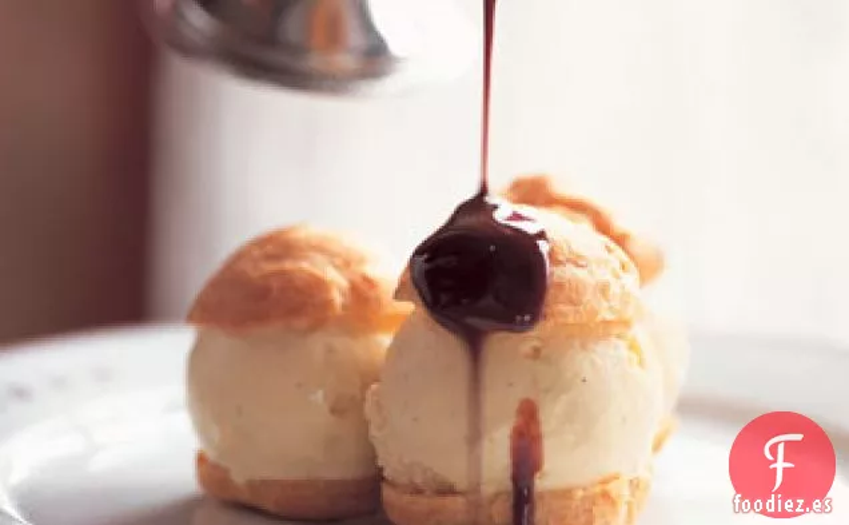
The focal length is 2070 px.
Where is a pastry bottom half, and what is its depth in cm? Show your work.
Location: (291, 493)
Opposite edges: (198, 481), (379, 504)
Span in the image = sqrt((379 - 198)**2 + (504 - 481)**2) = 182 px
Physical span ~ 4.4 cm
Distance = focal length * physical span / span in the image = 2070 * 4.4 / 182 = 50.0 cm
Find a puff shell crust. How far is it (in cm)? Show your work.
Location: (577, 279)
Opposite edges: (409, 269), (638, 287)
Span in the image = sqrt((638 - 409)**2 + (287 - 269)**2) = 230 px
Physical span ~ 5.1 cm
Distance = focal length * physical span / span in the image = 2070 * 5.1 / 230 = 45.9 cm
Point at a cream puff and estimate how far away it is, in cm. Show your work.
Location: (291, 376)
Opposite edges: (280, 514), (299, 226)
Span in the image = sqrt((299 - 280)**2 + (514 - 226)**2) = 289 px
Physical span ~ 6.9 cm
Distance = focal length * physical span / span in the image = 2070 * 6.9 / 289 = 49.4 cm
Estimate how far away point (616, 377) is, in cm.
46.0
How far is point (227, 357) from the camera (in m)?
0.49
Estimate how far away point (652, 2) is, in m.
0.65
